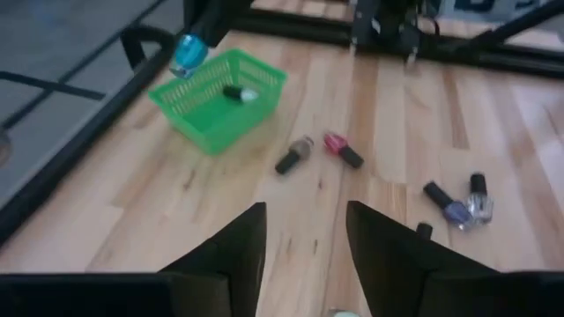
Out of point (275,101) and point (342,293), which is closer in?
It's point (342,293).
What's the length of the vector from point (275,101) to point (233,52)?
Estimated: 0.104 metres.
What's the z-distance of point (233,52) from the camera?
Roughly 0.427 metres from the viewpoint.
